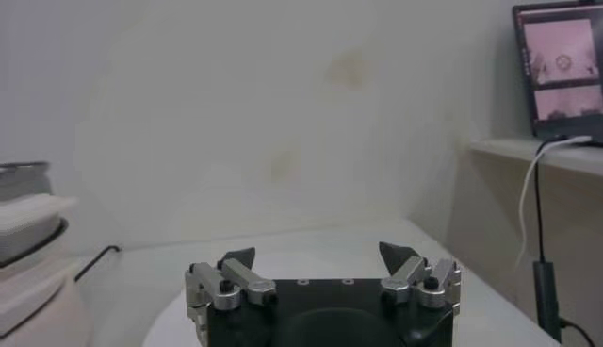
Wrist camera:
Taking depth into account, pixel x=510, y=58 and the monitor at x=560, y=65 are 0.08 m apart.
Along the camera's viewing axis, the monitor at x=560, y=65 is 0.58 m out.
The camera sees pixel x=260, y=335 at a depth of 0.12 m.
